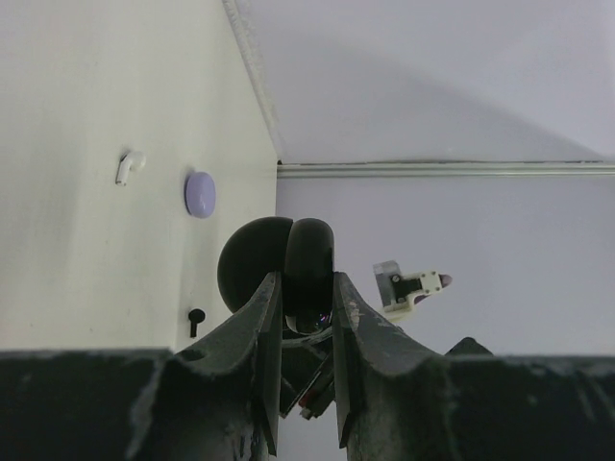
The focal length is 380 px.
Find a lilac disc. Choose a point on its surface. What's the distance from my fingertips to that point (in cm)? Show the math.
Where the fingertips would meet: pixel (307, 278), depth: about 14.9 cm
Lilac disc: pixel (199, 184), depth: about 38.3 cm
Ahead = object depth - fingertip depth = 38.3 - 14.9 = 23.4 cm
Right of the fingertips: about -11.4 cm
Down from the fingertips: about -6.5 cm
Total distance = sqrt(ahead^2 + right^2 + down^2) = sqrt(23.4^2 + (-11.4)^2 + (-6.5)^2) = 26.8 cm
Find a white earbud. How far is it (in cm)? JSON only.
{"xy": [133, 162], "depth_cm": 27.2}
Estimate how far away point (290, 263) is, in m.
0.138
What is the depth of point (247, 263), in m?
0.158
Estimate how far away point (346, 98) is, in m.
0.730
